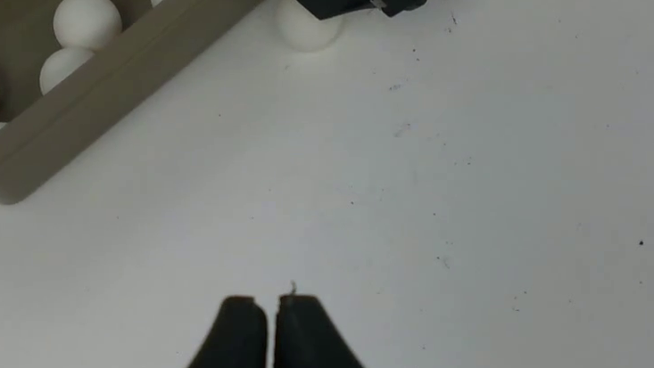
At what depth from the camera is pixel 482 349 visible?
0.409m

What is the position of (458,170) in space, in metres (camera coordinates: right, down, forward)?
(0.072, -0.008, 0.455)

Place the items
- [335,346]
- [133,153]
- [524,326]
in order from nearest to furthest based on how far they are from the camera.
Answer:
[335,346] < [524,326] < [133,153]

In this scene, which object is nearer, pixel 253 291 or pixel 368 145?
pixel 253 291

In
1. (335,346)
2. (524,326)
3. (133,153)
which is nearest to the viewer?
(335,346)

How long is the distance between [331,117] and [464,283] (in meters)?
0.121

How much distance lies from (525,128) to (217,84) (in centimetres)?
18.0

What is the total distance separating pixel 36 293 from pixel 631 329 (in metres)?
0.302

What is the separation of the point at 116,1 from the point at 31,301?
0.204 metres

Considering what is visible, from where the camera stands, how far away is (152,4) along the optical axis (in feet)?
1.664

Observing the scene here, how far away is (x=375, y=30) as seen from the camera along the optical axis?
500 millimetres

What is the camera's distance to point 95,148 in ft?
1.504

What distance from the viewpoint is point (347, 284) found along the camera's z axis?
16.67 inches

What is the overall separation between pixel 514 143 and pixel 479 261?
0.076m

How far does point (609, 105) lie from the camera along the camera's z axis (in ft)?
1.565

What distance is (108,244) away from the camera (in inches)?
16.97

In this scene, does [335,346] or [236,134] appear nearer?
[335,346]

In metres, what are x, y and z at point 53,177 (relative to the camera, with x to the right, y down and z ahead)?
(-0.157, -0.003, 0.450)

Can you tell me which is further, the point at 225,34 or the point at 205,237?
the point at 225,34

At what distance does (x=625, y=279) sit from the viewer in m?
0.428

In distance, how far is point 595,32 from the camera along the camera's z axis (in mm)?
501

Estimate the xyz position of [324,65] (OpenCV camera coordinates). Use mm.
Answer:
(-2, -72, 487)

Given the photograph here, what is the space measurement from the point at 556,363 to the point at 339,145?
15.9cm
